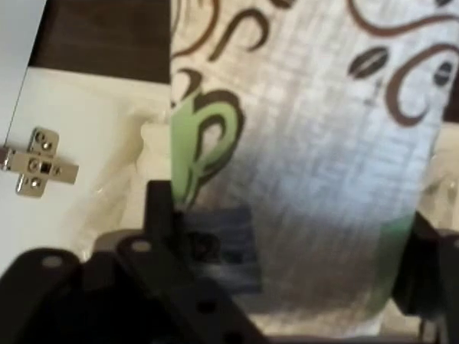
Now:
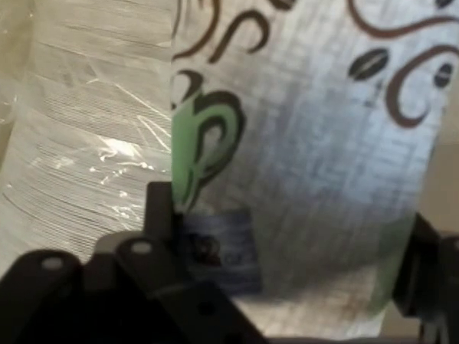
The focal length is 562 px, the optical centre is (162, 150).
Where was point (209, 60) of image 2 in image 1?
moved
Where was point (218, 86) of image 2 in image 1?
moved
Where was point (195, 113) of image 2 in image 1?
moved
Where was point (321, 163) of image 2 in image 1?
moved
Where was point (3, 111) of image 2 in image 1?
hidden
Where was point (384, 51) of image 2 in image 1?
moved
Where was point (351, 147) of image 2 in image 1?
moved
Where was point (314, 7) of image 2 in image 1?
moved
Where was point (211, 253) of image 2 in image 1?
moved
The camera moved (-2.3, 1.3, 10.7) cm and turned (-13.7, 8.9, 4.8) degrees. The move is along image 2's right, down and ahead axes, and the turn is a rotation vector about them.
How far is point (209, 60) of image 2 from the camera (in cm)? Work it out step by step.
Match in image 1: it moved, so can't triangulate
Depth ≈ 11.9 cm
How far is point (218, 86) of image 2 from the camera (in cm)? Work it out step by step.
Match in image 1: it moved, so can't triangulate
Depth ≈ 12.0 cm
